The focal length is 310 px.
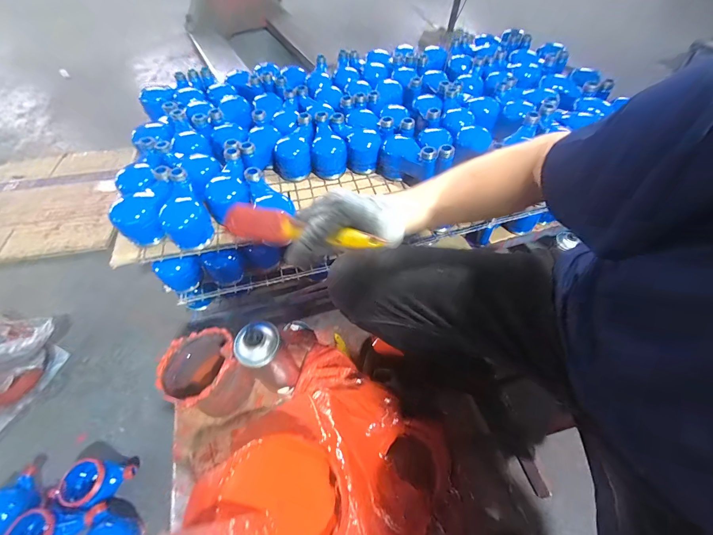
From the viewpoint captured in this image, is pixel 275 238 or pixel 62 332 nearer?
pixel 275 238

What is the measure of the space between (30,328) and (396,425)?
3.149 ft

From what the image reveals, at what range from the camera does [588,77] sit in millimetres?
850

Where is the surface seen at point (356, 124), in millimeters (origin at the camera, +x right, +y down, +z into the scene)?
(1, -365, 800)

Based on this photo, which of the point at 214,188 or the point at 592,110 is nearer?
the point at 214,188

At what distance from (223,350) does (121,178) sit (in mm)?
485

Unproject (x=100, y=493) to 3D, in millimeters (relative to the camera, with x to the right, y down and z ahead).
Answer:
(-522, 461, 638)

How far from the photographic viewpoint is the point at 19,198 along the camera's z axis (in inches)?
50.43

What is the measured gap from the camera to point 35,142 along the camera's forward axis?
5.065ft

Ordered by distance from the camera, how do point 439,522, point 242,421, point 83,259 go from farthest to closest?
point 83,259, point 439,522, point 242,421

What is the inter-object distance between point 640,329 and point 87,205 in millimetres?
1616

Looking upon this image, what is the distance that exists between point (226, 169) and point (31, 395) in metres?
0.793

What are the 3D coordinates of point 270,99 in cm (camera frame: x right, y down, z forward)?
(-24.1, -47.1, 87.9)

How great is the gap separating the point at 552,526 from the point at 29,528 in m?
1.010

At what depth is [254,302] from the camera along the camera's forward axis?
834mm

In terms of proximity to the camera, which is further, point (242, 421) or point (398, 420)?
point (398, 420)

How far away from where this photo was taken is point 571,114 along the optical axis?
29.95 inches

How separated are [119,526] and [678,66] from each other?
9.418 feet

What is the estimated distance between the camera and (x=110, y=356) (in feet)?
2.890

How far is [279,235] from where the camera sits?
0.343 metres

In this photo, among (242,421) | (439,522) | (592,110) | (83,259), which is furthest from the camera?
(83,259)

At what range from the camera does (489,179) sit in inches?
15.01

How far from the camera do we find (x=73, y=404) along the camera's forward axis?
0.801 meters
